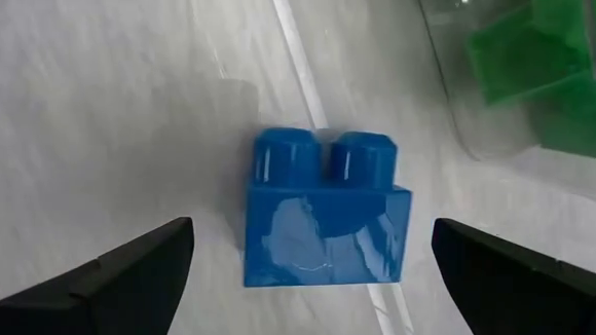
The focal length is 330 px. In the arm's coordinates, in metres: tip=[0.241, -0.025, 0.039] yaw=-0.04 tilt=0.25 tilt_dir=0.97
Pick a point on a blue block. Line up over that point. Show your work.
Blue block: at (325, 207)
Going straight down, the gripper lands at: (299, 219)
Gap right in the picture ~ 0.010 m
Gap up in the picture ~ 0.004 m
Picture right, in the arm's axes = (cos(yaw), sin(yaw)) = (cos(-0.04), sin(-0.04)) = (0.999, -0.040)
Picture up, in the arm's axes = (-sin(yaw), cos(yaw)) = (0.040, 0.999)
Move = gap right * picture right + gap up * picture up = 0.010 * (0.999, -0.040) + 0.004 * (0.040, 0.999) = (0.010, 0.004) m
Target = tip + move = (0.241, -0.025) + (0.010, 0.004) = (0.251, -0.021) m
Distance to move = sqrt(0.010**2 + 0.004**2) = 0.011 m
Lined up already (within 0.02 m)? 0.011 < 0.02, so yes
